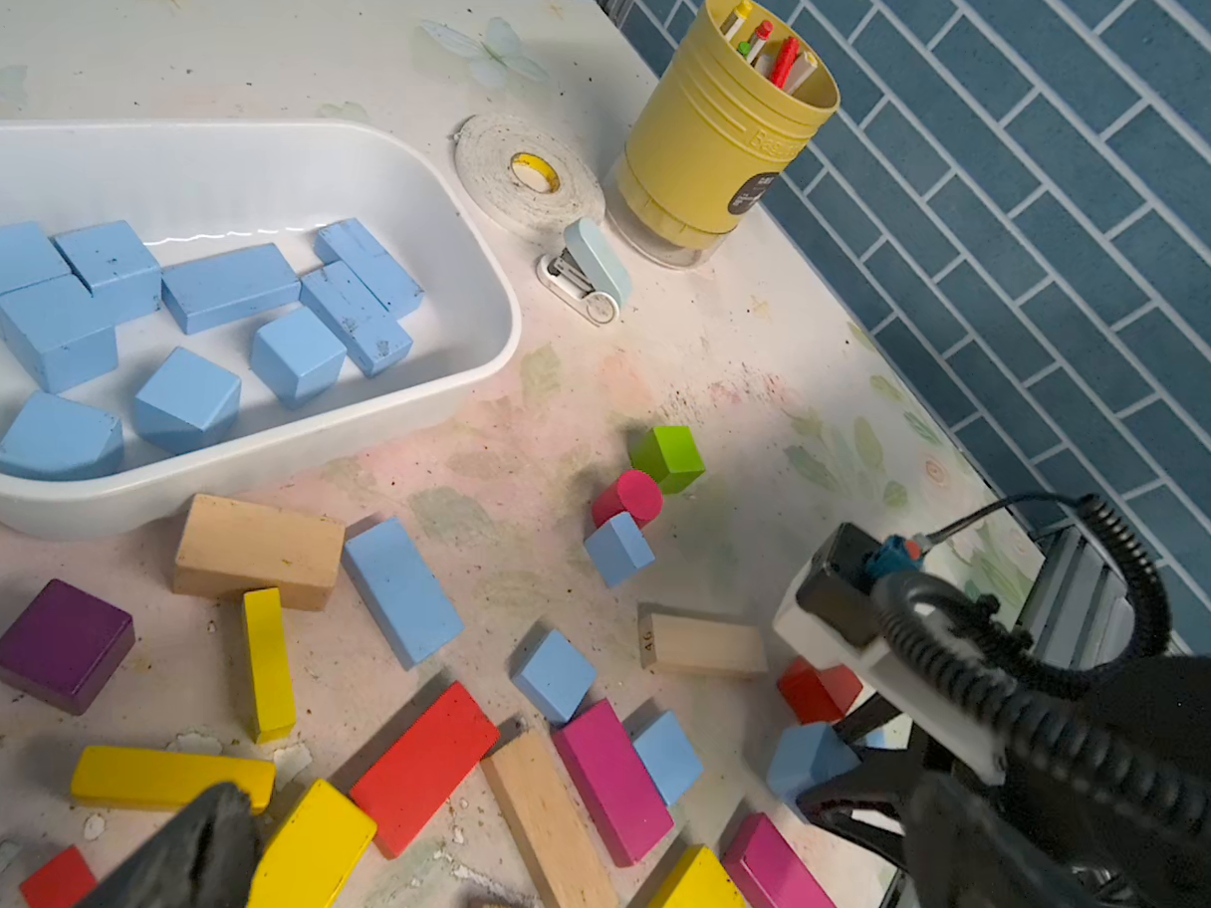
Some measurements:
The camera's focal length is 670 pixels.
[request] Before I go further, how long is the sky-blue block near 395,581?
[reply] 60 millimeters.
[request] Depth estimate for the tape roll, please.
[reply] 519 millimeters.
